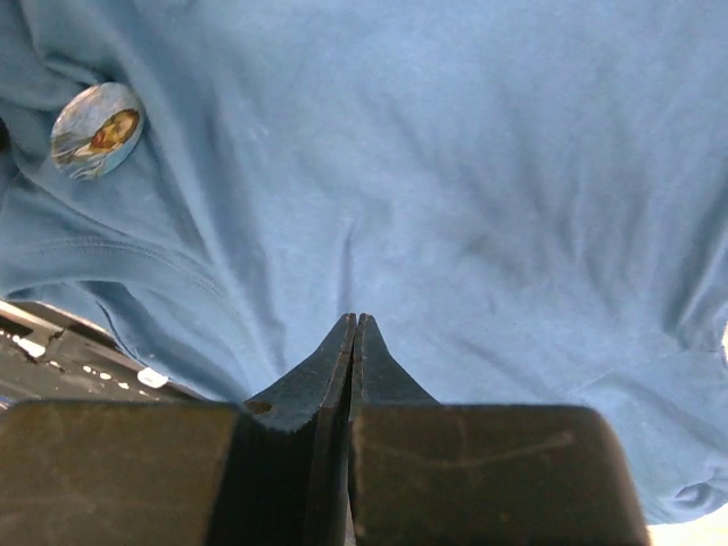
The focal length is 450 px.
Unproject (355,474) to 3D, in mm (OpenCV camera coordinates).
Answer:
(-1, 14, 31)

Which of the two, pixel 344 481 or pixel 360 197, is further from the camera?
pixel 360 197

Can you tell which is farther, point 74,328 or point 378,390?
point 74,328

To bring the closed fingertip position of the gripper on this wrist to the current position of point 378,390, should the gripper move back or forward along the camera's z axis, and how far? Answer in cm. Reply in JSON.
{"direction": "back", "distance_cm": 6.6}

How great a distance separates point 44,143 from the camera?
197 millimetres

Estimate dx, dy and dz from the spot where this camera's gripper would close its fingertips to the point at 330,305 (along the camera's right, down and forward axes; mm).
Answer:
(-18, 0, 95)

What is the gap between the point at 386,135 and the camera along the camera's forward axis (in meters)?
0.20

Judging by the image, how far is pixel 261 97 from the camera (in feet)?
0.64

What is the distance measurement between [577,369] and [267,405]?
0.23 meters

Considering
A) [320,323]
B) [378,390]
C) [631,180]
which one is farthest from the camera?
[320,323]

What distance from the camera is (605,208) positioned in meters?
0.21

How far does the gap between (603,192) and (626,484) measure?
20.4 centimetres

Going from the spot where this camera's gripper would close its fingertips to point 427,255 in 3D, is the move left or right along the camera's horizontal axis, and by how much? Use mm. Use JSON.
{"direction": "right", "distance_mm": 33}

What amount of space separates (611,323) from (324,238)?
16.0cm

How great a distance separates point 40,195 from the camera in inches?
8.70

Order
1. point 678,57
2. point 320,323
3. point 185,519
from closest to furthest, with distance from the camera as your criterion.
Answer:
point 185,519
point 678,57
point 320,323

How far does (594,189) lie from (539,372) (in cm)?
10.8

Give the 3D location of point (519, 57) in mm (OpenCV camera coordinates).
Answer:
(60, -87, 181)

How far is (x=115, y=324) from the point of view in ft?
0.85

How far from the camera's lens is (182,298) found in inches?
9.68

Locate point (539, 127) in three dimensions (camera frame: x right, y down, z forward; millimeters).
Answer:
(73, -62, 194)

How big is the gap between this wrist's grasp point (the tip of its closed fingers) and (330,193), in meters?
0.09

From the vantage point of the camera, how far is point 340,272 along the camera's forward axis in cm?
23.5

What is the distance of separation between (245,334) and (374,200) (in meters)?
0.11

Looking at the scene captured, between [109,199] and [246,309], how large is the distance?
87mm

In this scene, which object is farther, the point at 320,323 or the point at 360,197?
the point at 320,323

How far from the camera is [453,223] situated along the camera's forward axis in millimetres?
218
